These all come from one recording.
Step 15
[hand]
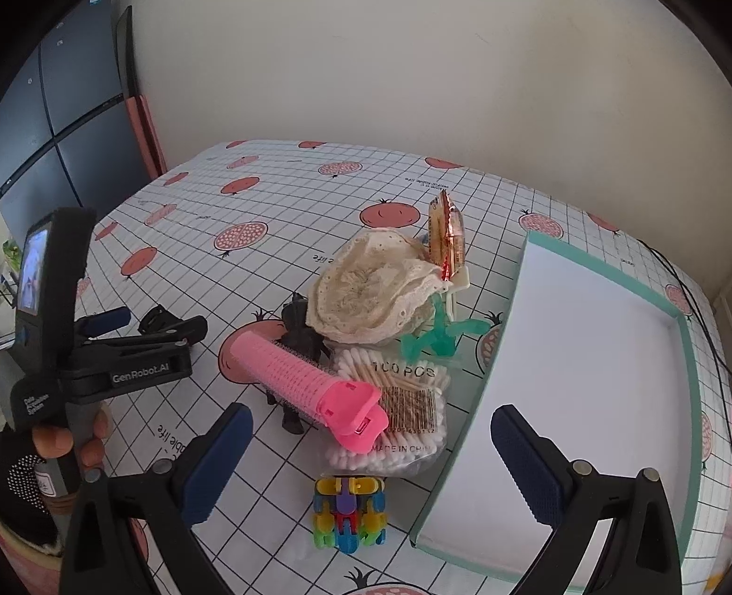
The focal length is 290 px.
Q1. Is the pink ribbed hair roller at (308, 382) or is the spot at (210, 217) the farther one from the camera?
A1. The spot at (210, 217) is the more distant one.

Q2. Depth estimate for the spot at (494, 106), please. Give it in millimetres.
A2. That's 377 millimeters.

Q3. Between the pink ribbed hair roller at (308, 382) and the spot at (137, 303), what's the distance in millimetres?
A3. Looks like 270 millimeters.

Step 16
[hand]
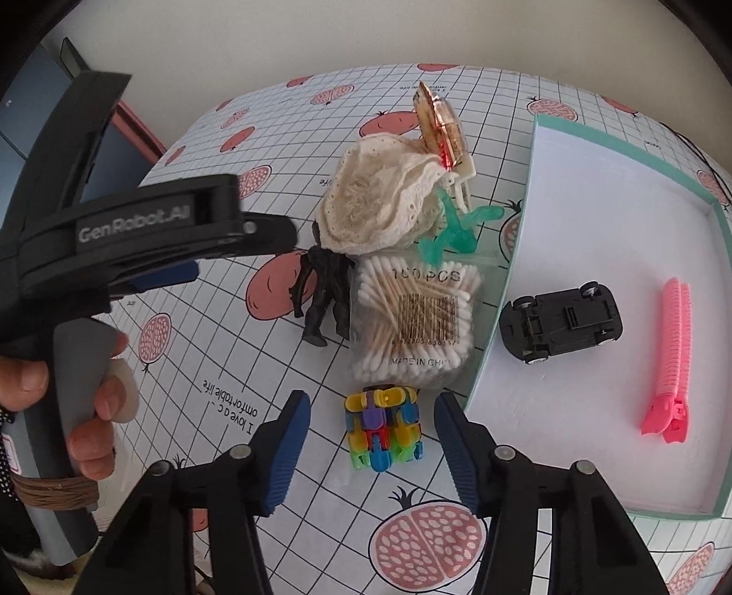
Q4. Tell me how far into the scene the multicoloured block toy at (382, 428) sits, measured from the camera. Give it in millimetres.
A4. It's 119 millimeters away.

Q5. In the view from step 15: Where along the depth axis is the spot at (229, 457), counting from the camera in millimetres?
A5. Around 80 millimeters.

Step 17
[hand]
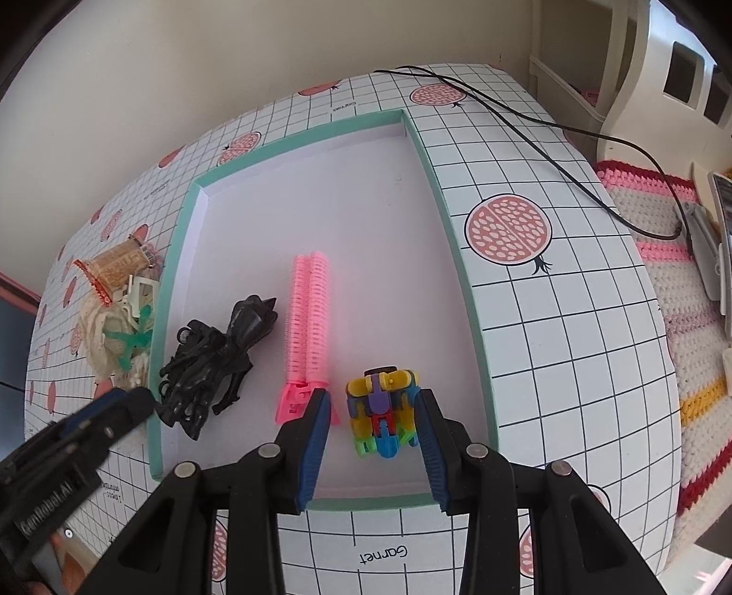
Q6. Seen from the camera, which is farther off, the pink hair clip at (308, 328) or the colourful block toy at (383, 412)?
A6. The more distant is the pink hair clip.

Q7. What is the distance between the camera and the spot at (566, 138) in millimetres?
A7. It's about 208 millimeters away.

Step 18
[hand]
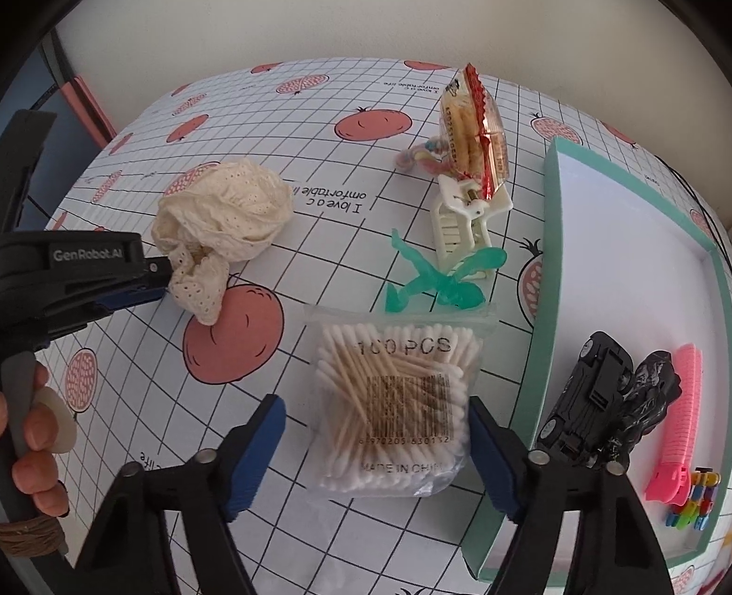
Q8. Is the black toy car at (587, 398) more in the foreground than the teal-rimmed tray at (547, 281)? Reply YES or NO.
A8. YES

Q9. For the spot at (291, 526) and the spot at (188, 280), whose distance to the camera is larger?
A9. The spot at (188, 280) is further away.

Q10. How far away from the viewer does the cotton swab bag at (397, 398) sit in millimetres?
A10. It's roughly 101 millimeters from the lens.

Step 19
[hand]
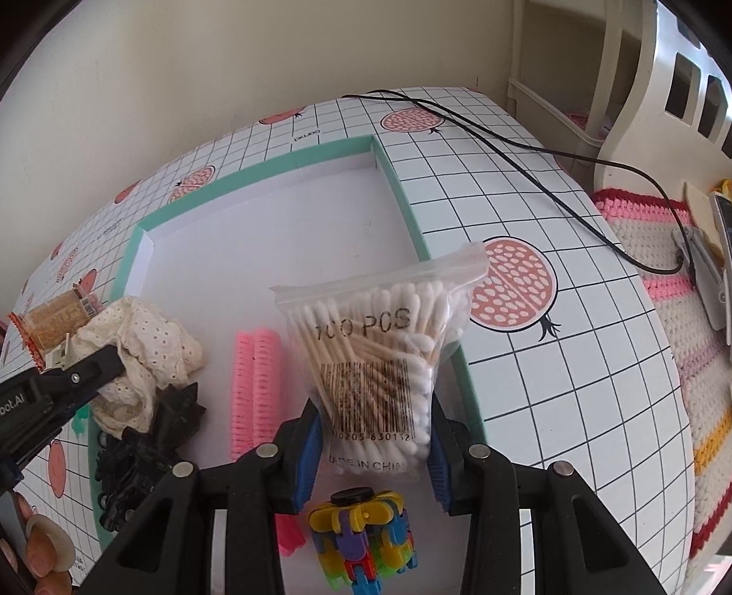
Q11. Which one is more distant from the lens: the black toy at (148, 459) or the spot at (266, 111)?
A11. I think the spot at (266, 111).

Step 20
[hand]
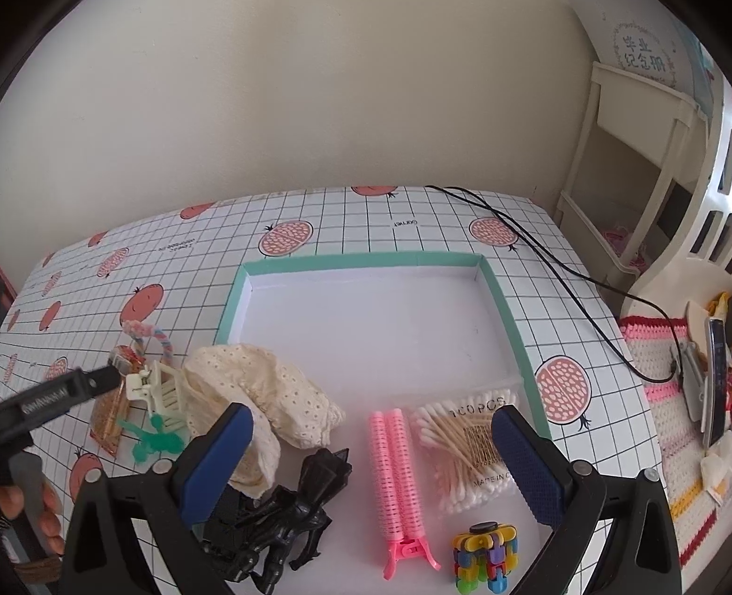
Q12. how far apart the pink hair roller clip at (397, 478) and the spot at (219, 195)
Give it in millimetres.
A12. roughly 507 millimeters

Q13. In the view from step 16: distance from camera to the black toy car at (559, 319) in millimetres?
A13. About 123 millimeters from the camera.

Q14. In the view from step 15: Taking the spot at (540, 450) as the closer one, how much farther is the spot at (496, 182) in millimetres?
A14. That's about 329 millimeters.

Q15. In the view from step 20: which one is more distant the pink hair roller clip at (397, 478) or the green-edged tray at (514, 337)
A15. That would be the green-edged tray.

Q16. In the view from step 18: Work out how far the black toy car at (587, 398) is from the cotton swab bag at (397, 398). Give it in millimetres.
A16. About 85 millimeters apart.

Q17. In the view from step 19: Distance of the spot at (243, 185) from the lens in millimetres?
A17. The spot at (243, 185) sits about 207 millimeters away.

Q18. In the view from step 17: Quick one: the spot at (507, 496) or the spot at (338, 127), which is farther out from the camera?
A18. The spot at (338, 127) is further.

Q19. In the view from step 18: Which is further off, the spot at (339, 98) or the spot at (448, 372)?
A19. The spot at (339, 98), it's more distant.

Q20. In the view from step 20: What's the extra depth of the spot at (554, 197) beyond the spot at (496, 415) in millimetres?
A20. Around 345 millimeters, I think.

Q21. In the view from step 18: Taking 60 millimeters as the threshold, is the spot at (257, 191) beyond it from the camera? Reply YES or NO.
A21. YES

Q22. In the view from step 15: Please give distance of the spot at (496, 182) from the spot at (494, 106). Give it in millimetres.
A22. Roughly 150 millimeters.

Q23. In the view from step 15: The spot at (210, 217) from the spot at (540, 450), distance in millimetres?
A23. 444 millimeters

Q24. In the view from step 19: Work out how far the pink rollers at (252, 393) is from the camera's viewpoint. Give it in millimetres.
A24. 115 millimeters or so.

